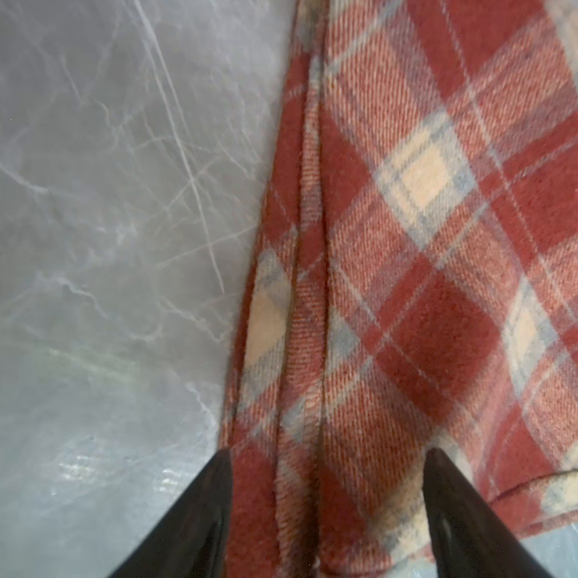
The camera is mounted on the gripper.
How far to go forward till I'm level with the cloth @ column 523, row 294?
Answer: The cloth @ column 523, row 294 is 73 millimetres ahead.
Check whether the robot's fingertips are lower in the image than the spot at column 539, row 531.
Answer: No.
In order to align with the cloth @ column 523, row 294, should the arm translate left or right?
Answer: Looks like right.
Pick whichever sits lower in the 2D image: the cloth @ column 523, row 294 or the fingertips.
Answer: In the 2D image, the fingertips appear lower than the cloth @ column 523, row 294.
